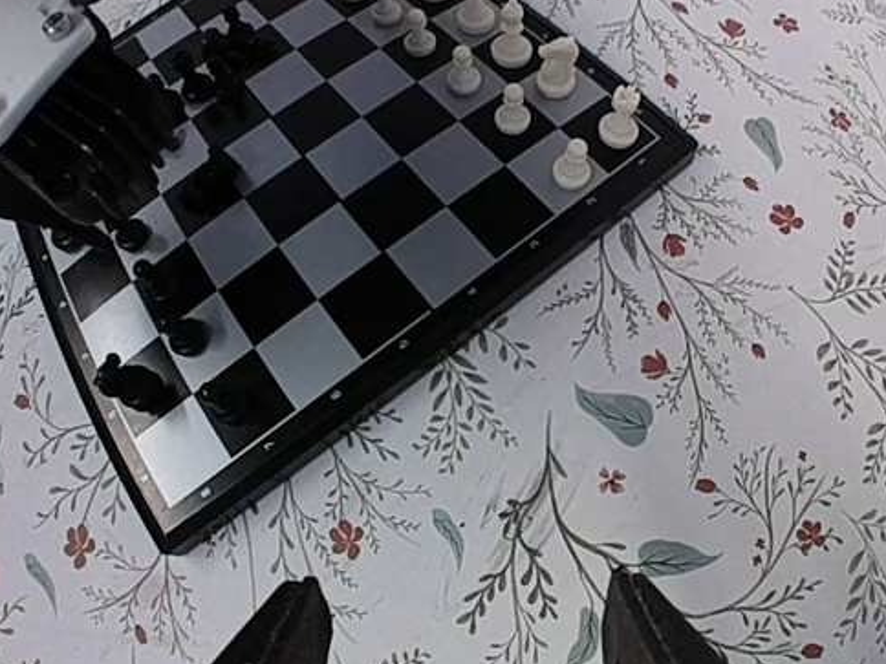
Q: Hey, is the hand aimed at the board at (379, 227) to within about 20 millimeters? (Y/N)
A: N.
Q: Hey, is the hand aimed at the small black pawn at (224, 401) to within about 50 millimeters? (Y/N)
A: N.
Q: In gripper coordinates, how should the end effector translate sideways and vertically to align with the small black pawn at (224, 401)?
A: Left 8.7 centimeters and down 4.6 centimeters.
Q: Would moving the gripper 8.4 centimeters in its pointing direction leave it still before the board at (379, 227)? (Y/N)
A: Y.
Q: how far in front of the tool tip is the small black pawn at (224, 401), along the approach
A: Approximately 12.1 centimeters.
